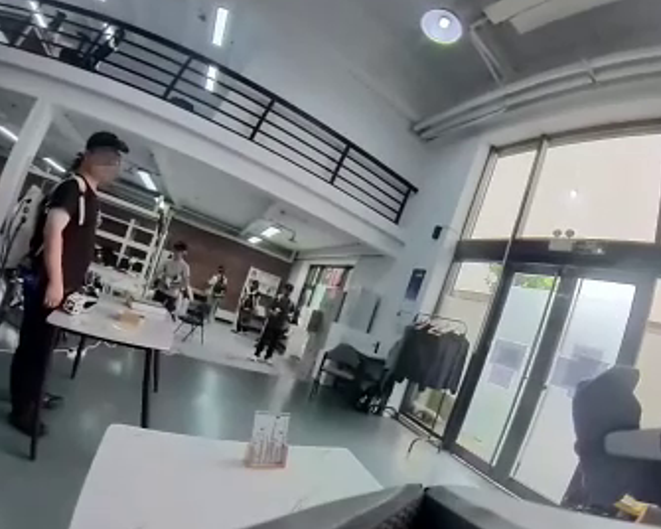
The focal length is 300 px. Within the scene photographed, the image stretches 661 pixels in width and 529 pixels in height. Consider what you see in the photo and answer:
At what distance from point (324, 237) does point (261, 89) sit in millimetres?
2621

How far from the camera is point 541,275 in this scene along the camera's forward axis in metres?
2.744

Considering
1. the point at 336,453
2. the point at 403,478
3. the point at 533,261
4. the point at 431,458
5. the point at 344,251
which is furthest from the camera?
the point at 344,251

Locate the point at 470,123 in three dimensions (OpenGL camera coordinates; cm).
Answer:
(199.9, 228.5, -421.7)

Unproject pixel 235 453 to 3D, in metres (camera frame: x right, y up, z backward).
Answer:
(-0.269, -0.459, -0.677)

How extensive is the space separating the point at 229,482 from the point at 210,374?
3.289m

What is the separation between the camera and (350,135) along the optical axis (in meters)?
4.635

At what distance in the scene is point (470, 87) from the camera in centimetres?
426.1

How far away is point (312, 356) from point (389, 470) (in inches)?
111.82

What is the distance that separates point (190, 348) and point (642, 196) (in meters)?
6.013

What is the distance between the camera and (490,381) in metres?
2.721

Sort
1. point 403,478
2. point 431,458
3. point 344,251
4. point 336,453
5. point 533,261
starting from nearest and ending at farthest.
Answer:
point 336,453 → point 403,478 → point 431,458 → point 533,261 → point 344,251

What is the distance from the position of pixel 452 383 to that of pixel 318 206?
304.6 cm

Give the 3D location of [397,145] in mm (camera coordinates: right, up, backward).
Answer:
(1046, 2057, -5002)

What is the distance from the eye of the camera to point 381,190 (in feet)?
16.169

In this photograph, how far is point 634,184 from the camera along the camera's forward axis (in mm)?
2109

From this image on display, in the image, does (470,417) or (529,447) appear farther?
(470,417)

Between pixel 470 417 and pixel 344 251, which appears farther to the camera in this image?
pixel 344 251

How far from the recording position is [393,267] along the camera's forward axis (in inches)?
187.24

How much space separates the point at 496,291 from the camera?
3124 mm

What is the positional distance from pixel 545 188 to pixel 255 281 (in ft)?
16.834

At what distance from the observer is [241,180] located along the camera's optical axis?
158.39 inches

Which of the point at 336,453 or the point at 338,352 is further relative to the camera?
the point at 338,352
